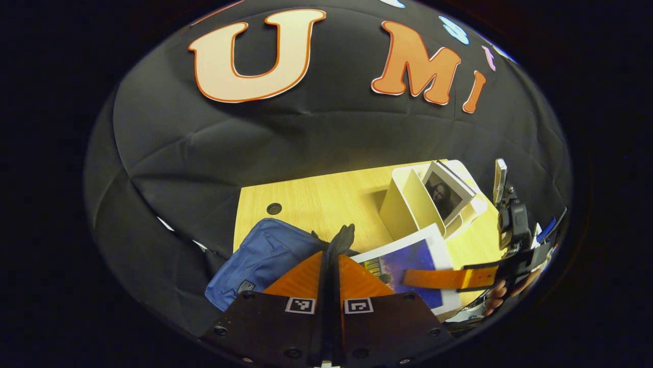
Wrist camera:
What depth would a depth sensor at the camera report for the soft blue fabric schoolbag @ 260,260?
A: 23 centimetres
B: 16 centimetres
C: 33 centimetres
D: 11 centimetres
C
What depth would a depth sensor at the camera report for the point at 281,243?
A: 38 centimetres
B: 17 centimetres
A
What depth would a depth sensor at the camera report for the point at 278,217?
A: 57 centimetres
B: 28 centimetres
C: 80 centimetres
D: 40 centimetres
A
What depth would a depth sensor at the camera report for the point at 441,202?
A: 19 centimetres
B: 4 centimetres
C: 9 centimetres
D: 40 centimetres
D
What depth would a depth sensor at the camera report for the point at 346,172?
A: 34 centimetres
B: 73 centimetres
B
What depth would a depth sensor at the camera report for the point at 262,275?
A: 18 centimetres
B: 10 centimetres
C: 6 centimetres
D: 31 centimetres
D
